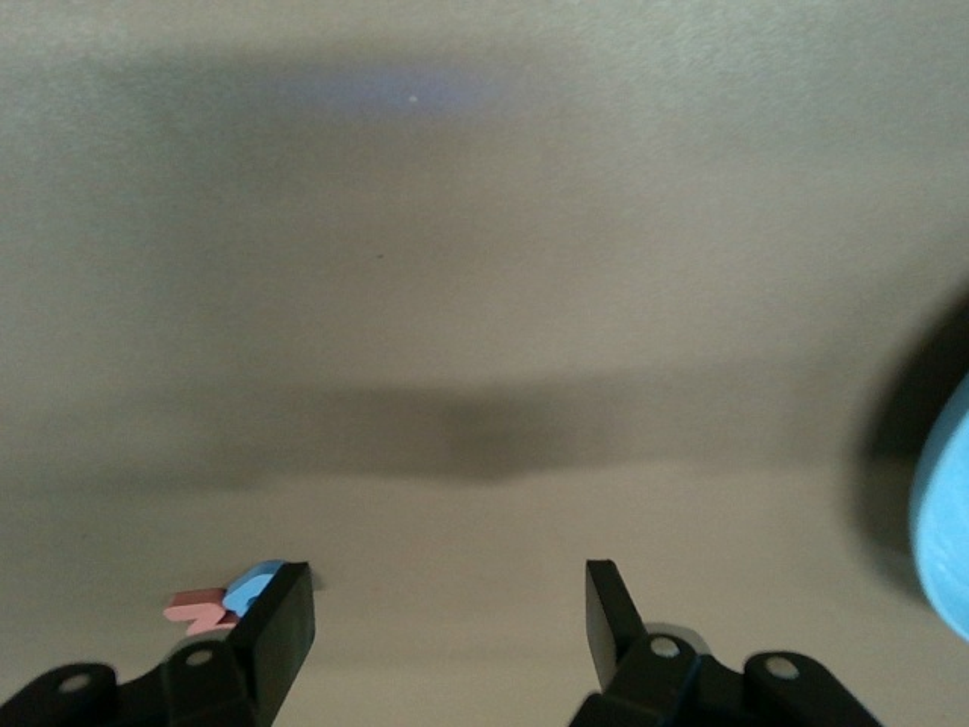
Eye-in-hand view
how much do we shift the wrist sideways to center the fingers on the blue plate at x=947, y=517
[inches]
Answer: From here, 7.2 inches to the right.
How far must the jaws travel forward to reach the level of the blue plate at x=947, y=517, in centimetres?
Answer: Estimated 5.3 centimetres.
